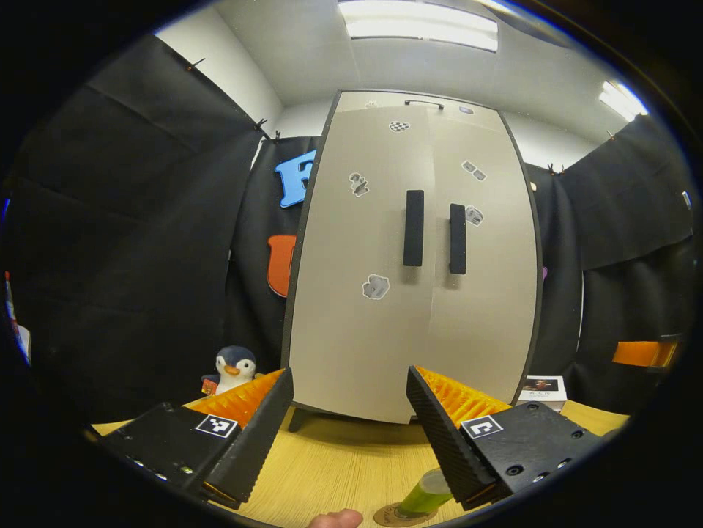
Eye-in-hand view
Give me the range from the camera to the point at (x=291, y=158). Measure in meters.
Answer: 1.090 m, roughly.
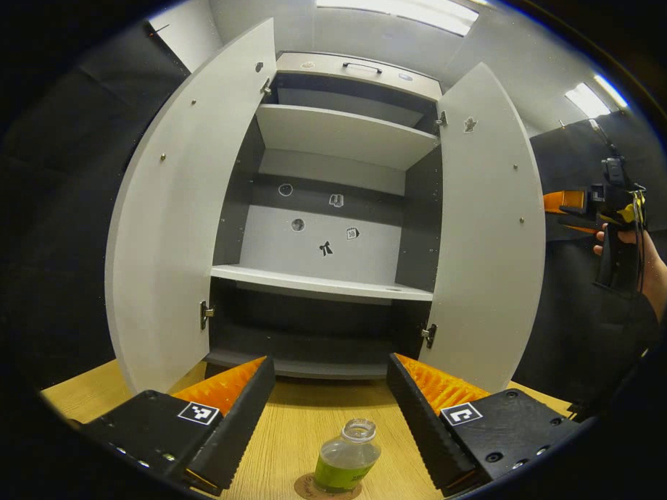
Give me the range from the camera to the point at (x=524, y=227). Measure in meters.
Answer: 0.237 m, roughly.
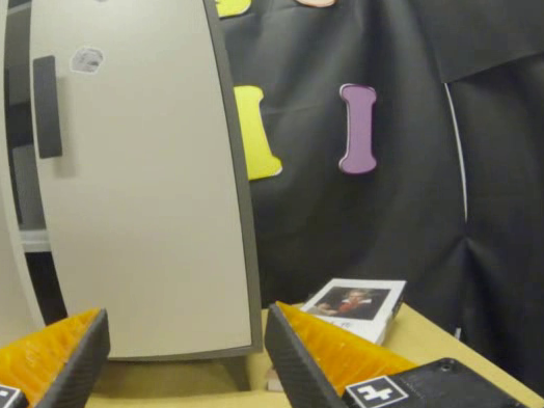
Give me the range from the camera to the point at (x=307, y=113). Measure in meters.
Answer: 0.911 m, roughly.
